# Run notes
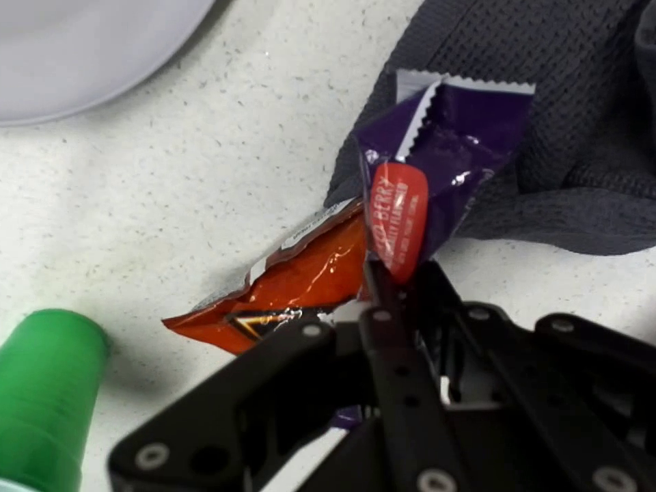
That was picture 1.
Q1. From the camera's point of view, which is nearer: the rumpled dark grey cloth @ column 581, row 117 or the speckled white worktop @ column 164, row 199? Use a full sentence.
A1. Of the rumpled dark grey cloth @ column 581, row 117 and the speckled white worktop @ column 164, row 199, the shallower in depth is the rumpled dark grey cloth.

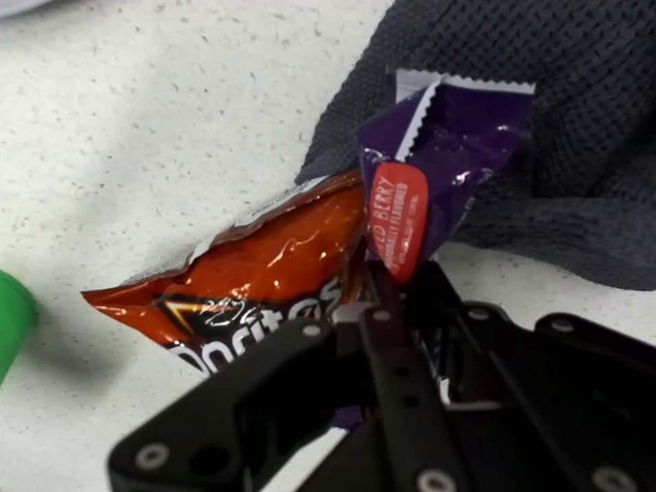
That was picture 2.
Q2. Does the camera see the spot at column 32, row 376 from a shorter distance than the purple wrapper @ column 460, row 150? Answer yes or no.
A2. No

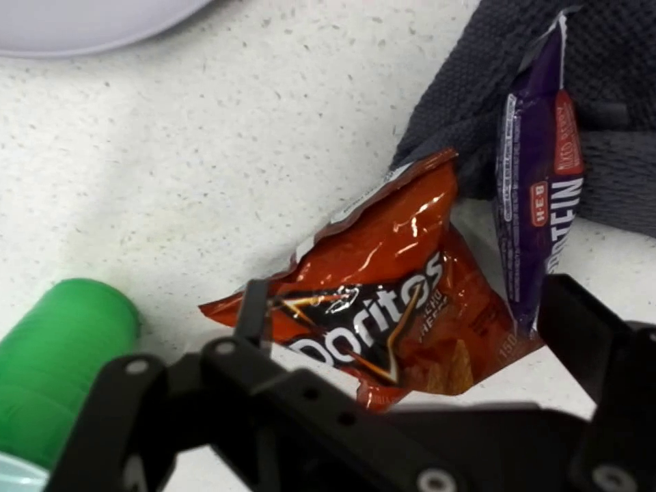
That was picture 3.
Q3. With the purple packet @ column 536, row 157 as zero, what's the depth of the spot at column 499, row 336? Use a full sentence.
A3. The depth of the spot at column 499, row 336 minus the depth of the purple packet @ column 536, row 157 comes out to 54 mm.

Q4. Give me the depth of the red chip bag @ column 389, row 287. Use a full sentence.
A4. The image puts the red chip bag @ column 389, row 287 at a depth of 208 mm.

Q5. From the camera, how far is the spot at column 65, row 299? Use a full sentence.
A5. The distance from the camera to the spot at column 65, row 299 is 270 mm.

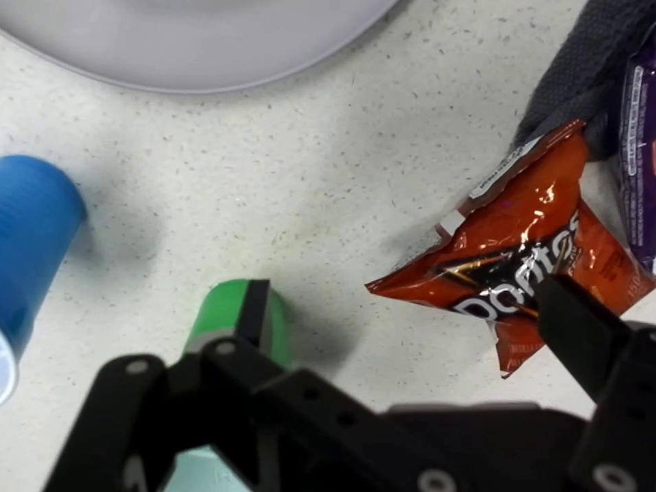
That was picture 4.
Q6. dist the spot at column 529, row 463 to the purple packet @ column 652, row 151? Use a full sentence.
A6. A string stretched from the spot at column 529, row 463 to the purple packet @ column 652, row 151 would measure 224 mm.

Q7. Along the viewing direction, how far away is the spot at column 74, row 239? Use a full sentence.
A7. The camera sees the spot at column 74, row 239 at a depth of 306 mm.

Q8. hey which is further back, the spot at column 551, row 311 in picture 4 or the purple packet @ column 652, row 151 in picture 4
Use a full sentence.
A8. As for the spot at column 551, row 311 in picture 4 and the purple packet @ column 652, row 151 in picture 4, the farther away is the purple packet @ column 652, row 151 in picture 4.

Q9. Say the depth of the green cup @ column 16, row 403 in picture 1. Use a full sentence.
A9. The depth of the green cup @ column 16, row 403 in picture 1 is 247 mm.

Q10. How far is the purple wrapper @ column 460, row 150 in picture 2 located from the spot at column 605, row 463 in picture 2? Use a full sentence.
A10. A string stretched from the purple wrapper @ column 460, row 150 in picture 2 to the spot at column 605, row 463 in picture 2 would measure 87 mm.

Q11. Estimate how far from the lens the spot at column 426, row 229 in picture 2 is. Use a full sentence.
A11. Along the camera's viewing axis, the spot at column 426, row 229 in picture 2 is 145 mm out.

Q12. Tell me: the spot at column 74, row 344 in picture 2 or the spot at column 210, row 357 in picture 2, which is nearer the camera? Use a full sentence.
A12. Between the spot at column 74, row 344 in picture 2 and the spot at column 210, row 357 in picture 2, the one closer to the camera is the spot at column 210, row 357 in picture 2.

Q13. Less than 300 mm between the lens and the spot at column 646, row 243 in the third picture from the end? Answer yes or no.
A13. Yes

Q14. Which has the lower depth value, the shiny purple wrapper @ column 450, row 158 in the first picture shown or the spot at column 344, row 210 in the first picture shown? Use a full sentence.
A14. Between the shiny purple wrapper @ column 450, row 158 in the first picture shown and the spot at column 344, row 210 in the first picture shown, the one closer to the camera is the shiny purple wrapper @ column 450, row 158 in the first picture shown.

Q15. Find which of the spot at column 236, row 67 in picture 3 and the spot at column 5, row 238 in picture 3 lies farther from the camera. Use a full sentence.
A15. Of the spot at column 236, row 67 in picture 3 and the spot at column 5, row 238 in picture 3, the one sitting further away is the spot at column 5, row 238 in picture 3.

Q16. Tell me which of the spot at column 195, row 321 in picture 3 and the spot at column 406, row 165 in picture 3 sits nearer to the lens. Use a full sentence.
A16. Between the spot at column 195, row 321 in picture 3 and the spot at column 406, row 165 in picture 3, the one that comes first in depth is the spot at column 406, row 165 in picture 3.

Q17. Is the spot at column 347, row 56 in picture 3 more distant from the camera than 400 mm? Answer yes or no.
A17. No

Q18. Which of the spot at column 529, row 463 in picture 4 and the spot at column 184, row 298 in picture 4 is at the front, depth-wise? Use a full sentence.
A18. Of the spot at column 529, row 463 in picture 4 and the spot at column 184, row 298 in picture 4, the shallower in depth is the spot at column 529, row 463 in picture 4.

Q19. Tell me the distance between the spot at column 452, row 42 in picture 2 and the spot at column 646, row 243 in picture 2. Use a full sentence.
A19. The vector from the spot at column 452, row 42 in picture 2 to the spot at column 646, row 243 in picture 2 has a length of 99 mm.

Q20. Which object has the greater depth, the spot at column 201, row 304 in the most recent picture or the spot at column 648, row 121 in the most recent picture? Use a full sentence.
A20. In terms of distance to the camera, between the spot at column 201, row 304 in the most recent picture and the spot at column 648, row 121 in the most recent picture the larger belongs to the spot at column 201, row 304 in the most recent picture.

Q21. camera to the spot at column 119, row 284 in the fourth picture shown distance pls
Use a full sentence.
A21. Looking through the camera, the spot at column 119, row 284 in the fourth picture shown is about 329 mm away.

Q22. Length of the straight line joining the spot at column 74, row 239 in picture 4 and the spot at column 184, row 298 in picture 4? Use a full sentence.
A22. The direct distance between the spot at column 74, row 239 in picture 4 and the spot at column 184, row 298 in picture 4 works out to 79 mm.

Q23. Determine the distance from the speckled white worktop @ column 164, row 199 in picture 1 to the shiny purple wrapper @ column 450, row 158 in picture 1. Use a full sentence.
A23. Measured point to point, the speckled white worktop @ column 164, row 199 in picture 1 and the shiny purple wrapper @ column 450, row 158 in picture 1 are 179 mm apart.

